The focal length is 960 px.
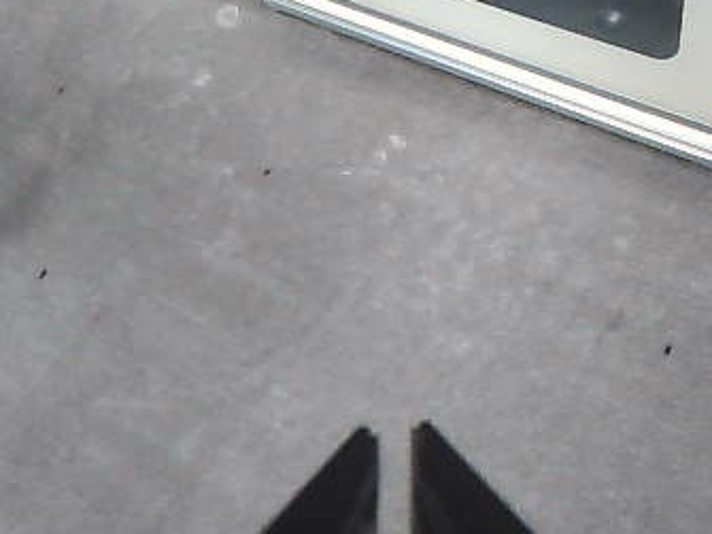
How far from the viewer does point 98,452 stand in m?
0.431

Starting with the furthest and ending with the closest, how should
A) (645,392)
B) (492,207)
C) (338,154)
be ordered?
1. (338,154)
2. (492,207)
3. (645,392)

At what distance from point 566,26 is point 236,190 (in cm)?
18.4

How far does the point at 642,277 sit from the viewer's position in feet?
1.379

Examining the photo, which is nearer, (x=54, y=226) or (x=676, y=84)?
(x=676, y=84)

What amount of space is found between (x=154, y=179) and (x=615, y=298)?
0.801ft

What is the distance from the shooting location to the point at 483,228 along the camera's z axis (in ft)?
1.476

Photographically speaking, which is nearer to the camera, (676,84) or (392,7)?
(676,84)

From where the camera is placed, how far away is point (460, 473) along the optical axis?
107mm

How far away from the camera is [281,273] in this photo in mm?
460

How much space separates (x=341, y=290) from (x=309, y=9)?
0.176 meters

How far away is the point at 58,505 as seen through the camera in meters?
0.422

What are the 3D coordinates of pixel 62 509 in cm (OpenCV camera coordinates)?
(-12.5, 10.3, 42.1)

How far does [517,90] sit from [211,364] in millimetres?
197

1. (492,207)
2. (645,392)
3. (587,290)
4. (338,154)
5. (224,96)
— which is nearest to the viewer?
(645,392)

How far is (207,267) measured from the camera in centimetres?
47.0

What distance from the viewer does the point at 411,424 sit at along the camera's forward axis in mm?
408

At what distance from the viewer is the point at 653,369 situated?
39.8cm

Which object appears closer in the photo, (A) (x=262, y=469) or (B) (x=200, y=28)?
(A) (x=262, y=469)

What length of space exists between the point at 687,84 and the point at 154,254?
263mm

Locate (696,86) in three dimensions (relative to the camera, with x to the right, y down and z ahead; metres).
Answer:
(0.141, -0.075, 0.392)

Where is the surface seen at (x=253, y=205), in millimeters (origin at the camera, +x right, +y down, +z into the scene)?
(-51, -31, 483)

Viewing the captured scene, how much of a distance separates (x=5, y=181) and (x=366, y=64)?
0.674 feet
